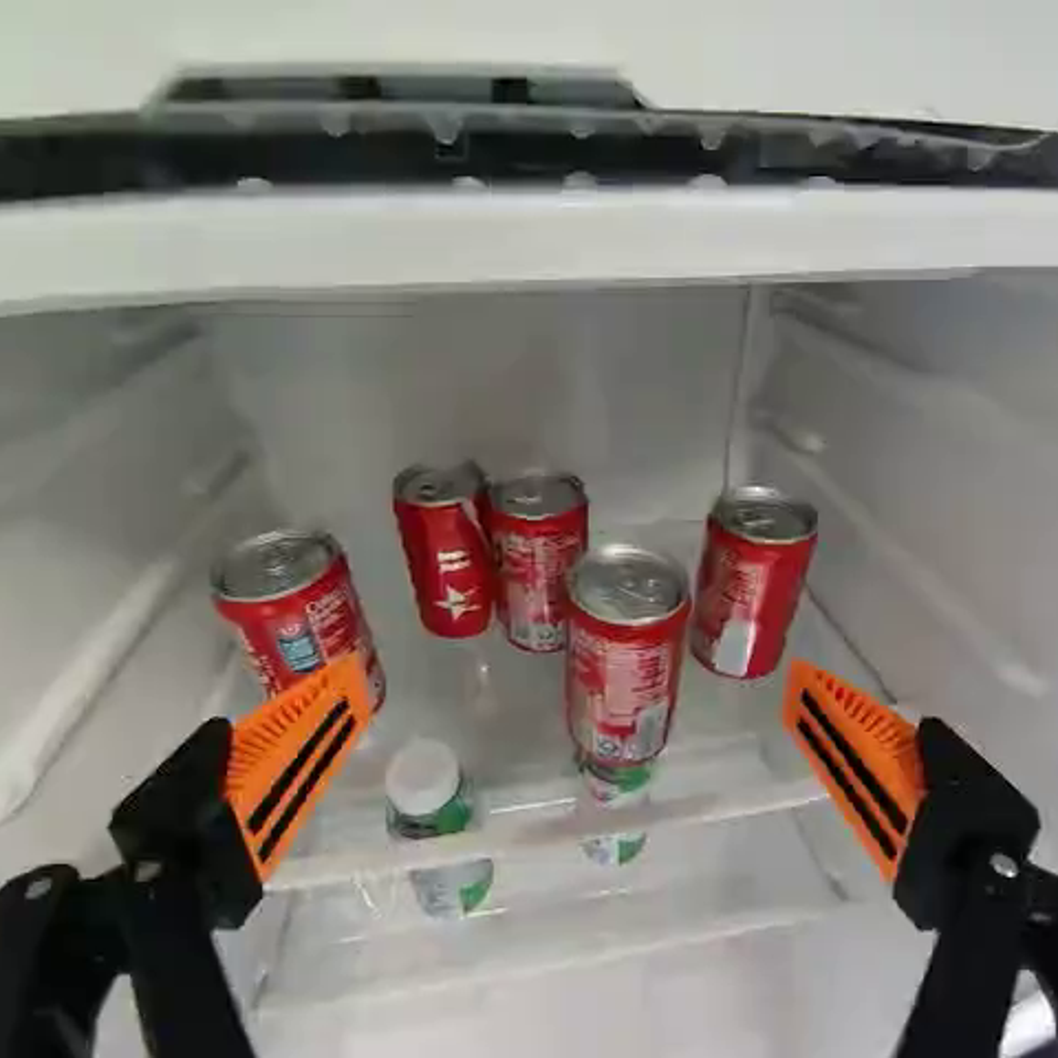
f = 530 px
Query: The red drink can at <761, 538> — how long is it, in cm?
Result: 10.9 cm.
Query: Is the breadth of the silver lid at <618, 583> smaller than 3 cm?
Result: No.
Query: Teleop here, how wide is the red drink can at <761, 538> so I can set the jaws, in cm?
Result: 5.2 cm.
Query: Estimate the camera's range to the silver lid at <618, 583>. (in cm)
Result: 23.5 cm.
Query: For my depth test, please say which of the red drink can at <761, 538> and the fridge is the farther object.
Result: The red drink can.
